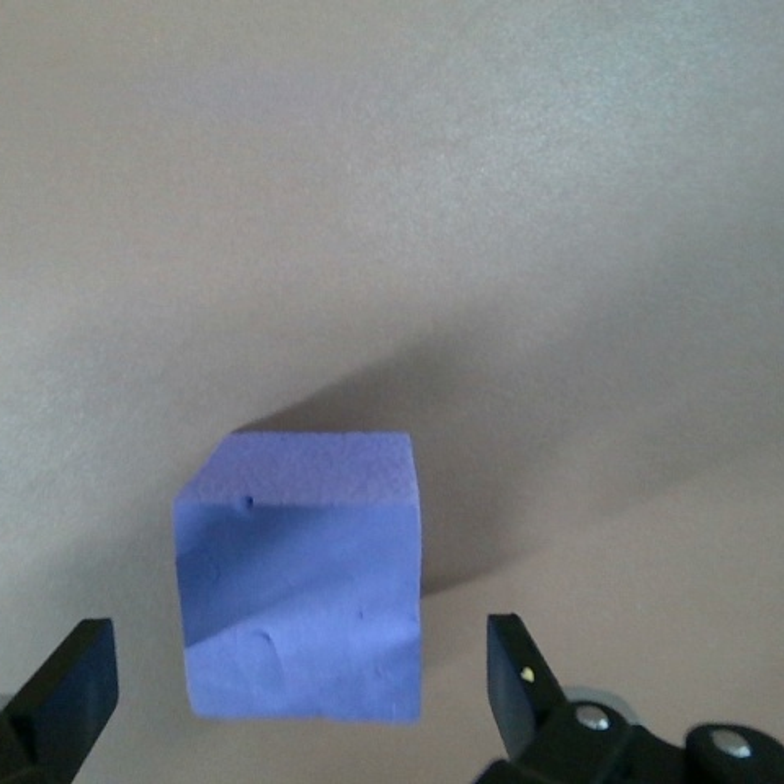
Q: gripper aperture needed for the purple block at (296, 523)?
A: 5.7 cm
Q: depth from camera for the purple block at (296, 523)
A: 14.6 cm
